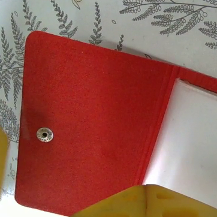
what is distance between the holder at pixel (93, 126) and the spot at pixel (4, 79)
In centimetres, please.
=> 12.0 centimeters
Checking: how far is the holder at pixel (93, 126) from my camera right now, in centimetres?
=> 14.1 centimeters
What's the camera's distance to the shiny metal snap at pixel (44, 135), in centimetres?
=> 15.3 centimeters
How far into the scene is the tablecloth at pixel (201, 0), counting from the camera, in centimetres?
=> 10.5 centimeters
